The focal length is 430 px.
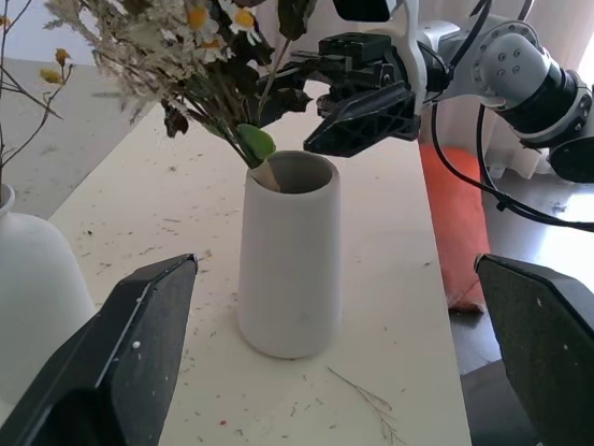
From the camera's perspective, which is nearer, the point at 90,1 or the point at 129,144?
the point at 90,1

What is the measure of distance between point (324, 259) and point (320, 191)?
0.051 meters

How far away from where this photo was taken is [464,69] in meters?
0.322

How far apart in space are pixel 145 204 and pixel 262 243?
24.5cm

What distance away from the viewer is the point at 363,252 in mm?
404

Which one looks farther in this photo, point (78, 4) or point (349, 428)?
point (349, 428)

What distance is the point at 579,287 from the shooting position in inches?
2.93

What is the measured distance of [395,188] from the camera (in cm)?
49.6

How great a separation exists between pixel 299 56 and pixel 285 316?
178mm

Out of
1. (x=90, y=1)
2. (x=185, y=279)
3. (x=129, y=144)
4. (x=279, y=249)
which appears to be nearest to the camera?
(x=185, y=279)

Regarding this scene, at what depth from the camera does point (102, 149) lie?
539mm

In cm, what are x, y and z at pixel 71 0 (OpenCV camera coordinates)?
(-9.3, -9.1, 17.4)

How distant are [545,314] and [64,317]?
0.261 metres

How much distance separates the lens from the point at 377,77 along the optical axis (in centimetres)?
26.5

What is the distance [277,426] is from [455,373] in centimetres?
13.4

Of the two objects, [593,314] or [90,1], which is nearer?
[593,314]

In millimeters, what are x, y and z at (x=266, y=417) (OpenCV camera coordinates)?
(-20, 128, 271)

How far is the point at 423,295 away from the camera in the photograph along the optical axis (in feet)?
1.186

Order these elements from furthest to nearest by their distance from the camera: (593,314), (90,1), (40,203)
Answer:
(40,203)
(90,1)
(593,314)

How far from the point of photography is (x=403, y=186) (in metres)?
0.501

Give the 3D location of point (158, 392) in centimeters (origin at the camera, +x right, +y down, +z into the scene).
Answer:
(-2.5, 3.1, 7.5)

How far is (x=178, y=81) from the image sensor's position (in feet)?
0.652
